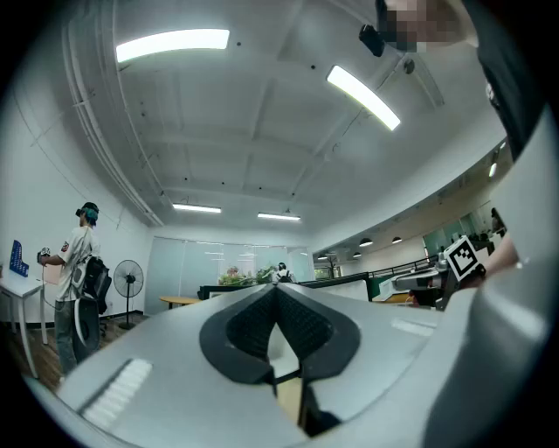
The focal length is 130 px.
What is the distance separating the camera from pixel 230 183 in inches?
147.78

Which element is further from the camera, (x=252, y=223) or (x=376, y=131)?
(x=252, y=223)

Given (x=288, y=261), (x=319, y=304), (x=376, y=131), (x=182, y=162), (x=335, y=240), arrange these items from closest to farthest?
1. (x=319, y=304)
2. (x=376, y=131)
3. (x=182, y=162)
4. (x=335, y=240)
5. (x=288, y=261)

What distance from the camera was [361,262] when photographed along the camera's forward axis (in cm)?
512.2

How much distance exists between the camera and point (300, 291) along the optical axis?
9.5cm

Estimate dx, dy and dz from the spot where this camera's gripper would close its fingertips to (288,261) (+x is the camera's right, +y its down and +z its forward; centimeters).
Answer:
(36.6, 146.1, 491.8)

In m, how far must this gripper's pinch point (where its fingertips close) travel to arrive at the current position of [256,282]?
0.643

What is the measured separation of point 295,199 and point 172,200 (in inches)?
168.96

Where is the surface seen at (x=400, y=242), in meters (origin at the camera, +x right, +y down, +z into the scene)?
(4.337, 0.726, 3.704)

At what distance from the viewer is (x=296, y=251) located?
531.9cm

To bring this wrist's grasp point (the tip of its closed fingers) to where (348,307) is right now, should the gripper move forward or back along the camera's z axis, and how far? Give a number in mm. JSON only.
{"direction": "back", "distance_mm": 45}

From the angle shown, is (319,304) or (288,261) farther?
(288,261)

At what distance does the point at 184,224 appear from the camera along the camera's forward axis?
13.360ft

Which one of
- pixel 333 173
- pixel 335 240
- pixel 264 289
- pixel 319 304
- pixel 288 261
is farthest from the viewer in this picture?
pixel 288 261

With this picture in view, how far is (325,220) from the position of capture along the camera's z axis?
499.7 centimetres

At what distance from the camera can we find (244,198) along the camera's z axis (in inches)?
167.91

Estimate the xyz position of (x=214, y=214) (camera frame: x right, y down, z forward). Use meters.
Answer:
(-2.411, -0.288, 4.624)

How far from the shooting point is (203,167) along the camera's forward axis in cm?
310.1

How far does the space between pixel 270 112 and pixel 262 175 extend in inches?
67.97

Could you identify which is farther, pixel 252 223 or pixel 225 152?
pixel 252 223

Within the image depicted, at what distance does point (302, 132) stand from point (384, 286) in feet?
10.752

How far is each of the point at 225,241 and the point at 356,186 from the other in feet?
15.502

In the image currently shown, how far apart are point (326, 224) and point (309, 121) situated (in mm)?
3649

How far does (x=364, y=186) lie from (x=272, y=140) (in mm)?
2896

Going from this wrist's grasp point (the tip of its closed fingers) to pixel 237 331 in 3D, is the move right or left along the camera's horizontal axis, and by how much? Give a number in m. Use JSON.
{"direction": "left", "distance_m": 0.032}

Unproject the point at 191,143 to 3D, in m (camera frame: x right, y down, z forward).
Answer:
(-1.971, -1.796, 2.390)

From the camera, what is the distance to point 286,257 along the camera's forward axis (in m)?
5.061
